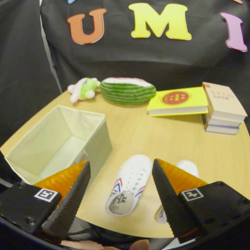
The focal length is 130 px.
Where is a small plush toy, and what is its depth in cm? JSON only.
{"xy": [83, 88], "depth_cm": 68.4}
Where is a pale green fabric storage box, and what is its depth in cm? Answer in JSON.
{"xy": [51, 153], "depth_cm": 41.4}
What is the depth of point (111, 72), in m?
0.861
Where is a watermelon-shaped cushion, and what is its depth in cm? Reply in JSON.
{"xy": [127, 90], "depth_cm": 58.5}
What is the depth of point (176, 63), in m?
0.666
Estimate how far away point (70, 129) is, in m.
0.479
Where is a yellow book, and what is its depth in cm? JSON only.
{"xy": [178, 102], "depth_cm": 52.1}
